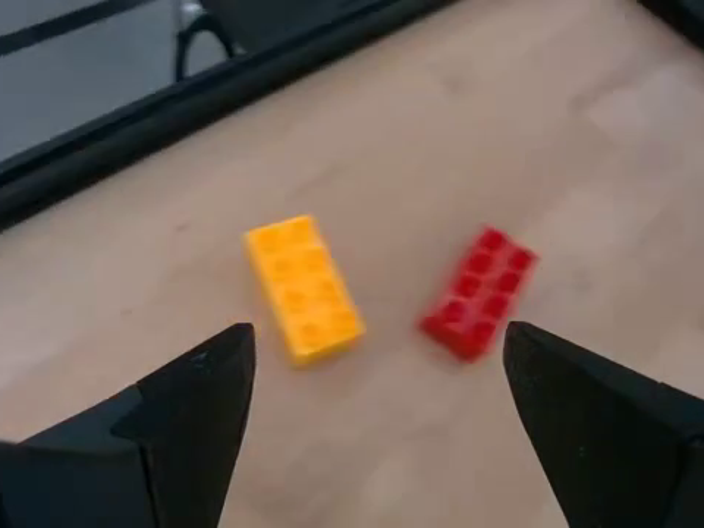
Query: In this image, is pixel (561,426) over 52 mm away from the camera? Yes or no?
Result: yes
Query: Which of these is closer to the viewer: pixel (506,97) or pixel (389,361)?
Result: pixel (389,361)
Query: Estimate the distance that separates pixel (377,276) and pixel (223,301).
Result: 78 mm
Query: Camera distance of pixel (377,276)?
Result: 244 mm
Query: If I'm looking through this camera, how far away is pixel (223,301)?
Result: 222 mm
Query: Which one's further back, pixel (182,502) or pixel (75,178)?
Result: pixel (75,178)
